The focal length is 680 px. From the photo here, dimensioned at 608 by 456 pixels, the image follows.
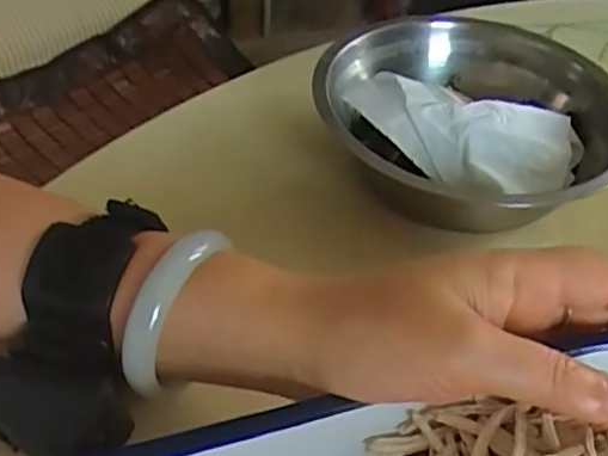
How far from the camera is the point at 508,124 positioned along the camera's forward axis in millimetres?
372

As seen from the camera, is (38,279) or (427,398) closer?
(427,398)

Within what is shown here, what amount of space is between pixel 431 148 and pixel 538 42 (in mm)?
112

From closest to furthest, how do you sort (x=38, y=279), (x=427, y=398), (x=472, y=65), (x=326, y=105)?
(x=427, y=398), (x=38, y=279), (x=326, y=105), (x=472, y=65)

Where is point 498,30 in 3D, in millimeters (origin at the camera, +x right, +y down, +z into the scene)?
(119, -121, 414)

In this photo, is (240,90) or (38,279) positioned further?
(240,90)

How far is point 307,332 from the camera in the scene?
23.4 cm

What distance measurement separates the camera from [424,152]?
371mm

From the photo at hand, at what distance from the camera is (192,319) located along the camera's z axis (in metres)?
0.249

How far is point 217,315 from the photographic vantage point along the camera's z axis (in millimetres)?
246

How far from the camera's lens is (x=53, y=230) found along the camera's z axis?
269mm

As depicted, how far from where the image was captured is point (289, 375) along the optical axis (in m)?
0.241

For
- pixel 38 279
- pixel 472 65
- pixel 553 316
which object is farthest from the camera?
pixel 472 65

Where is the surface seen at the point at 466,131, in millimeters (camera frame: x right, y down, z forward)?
(86, -51, 360)

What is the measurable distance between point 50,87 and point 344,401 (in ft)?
2.597

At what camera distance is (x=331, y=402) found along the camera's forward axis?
8.92 inches

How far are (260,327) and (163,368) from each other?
0.046m

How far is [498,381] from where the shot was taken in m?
0.208

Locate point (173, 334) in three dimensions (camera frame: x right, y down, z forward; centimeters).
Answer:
(-4.8, 3.9, 25.1)

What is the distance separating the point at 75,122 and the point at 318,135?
1.784 feet

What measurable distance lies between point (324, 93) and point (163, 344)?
0.189 m

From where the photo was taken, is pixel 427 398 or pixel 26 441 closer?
pixel 427 398
